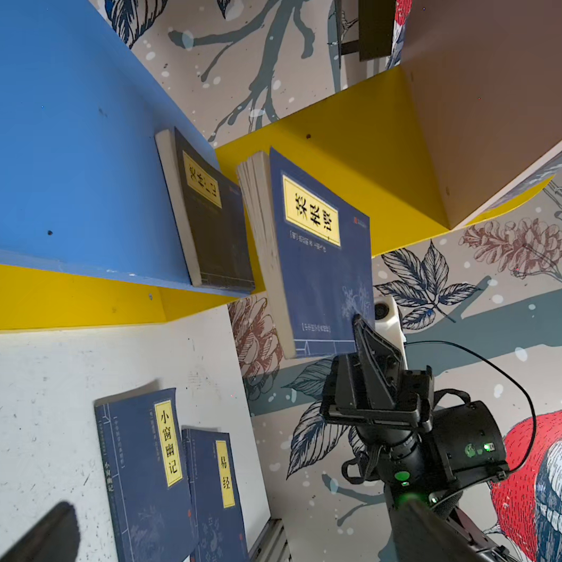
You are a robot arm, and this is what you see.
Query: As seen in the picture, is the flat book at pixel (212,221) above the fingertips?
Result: Yes.
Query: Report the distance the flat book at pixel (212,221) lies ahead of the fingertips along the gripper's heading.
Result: Looks like 30.6 cm.
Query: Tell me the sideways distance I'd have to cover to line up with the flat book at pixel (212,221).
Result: 1.9 cm left, more or less.
